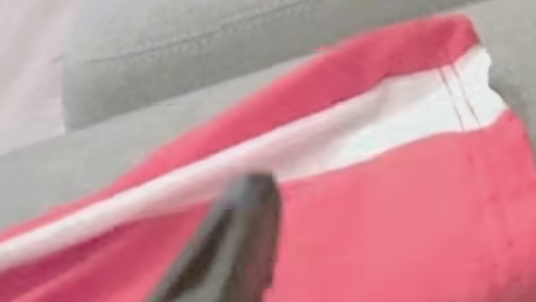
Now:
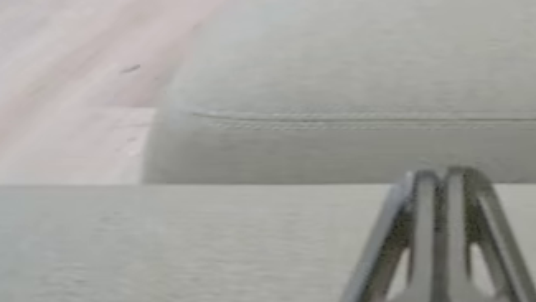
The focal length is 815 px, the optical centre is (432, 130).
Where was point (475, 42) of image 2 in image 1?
out of view
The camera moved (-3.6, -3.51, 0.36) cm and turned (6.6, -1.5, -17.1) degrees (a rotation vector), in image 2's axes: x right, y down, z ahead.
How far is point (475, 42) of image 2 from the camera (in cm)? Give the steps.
In image 1: out of view, so can't triangulate
Depth ≈ 55.2 cm
